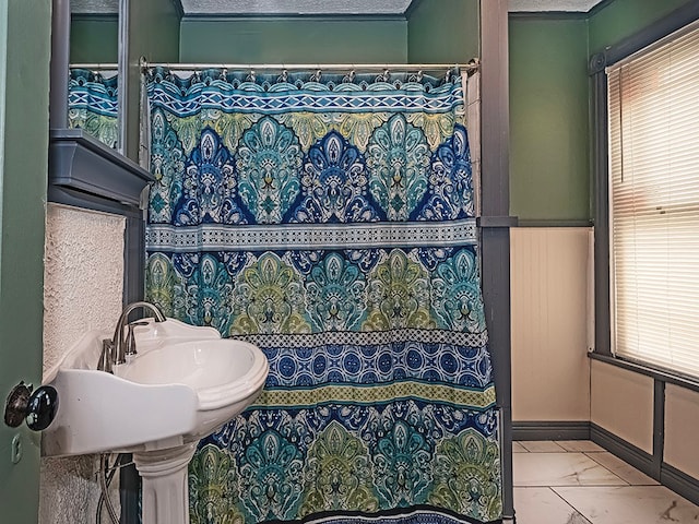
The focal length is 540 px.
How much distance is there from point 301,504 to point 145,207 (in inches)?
49.6

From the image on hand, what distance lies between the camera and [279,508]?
2049 millimetres

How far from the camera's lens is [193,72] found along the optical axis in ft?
6.81

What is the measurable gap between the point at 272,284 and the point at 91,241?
794mm

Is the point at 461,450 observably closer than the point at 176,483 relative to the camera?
No

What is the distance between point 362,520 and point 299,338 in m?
0.75

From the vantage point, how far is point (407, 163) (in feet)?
6.87

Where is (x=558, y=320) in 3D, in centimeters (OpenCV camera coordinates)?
(121, 34, 314)

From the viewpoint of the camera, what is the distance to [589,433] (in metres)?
3.14

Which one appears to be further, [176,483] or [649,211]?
[649,211]

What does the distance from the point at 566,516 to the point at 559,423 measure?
0.94 meters

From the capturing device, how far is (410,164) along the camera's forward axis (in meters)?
2.09

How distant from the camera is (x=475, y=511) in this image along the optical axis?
202 cm

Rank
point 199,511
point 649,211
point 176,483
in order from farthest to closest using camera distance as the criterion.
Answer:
1. point 649,211
2. point 199,511
3. point 176,483

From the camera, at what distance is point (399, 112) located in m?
2.09

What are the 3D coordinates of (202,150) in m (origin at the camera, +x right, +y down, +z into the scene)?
(-0.54, -0.41, 2.01)

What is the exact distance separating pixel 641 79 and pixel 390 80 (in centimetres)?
151

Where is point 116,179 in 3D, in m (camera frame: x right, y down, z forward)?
(-0.61, -0.22, 1.42)

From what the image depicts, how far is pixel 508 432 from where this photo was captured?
2.10m

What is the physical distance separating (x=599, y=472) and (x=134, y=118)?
2668mm

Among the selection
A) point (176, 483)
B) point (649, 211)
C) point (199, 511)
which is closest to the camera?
point (176, 483)

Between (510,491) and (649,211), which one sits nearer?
(510,491)

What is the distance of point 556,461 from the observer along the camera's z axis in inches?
113
